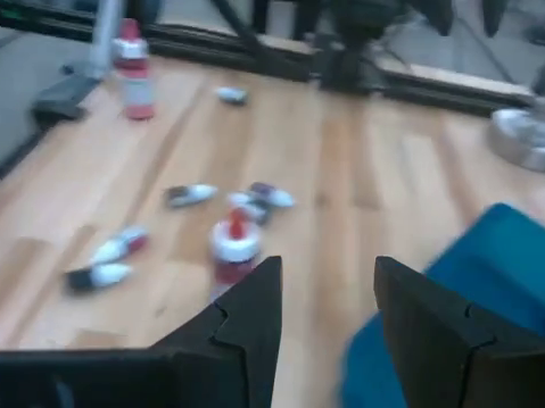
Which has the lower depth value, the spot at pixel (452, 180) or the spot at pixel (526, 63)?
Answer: Closer: the spot at pixel (452, 180)
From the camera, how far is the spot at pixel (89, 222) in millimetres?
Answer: Roughly 362 millimeters.
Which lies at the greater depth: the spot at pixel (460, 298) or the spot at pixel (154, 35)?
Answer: The spot at pixel (154, 35), I'd say.
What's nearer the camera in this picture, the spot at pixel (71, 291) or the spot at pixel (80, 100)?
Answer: Should be the spot at pixel (71, 291).
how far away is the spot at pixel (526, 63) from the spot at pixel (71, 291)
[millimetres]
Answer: Just about 4167 millimeters.
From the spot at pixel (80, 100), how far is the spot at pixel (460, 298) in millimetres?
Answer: I'd say 542 millimeters.
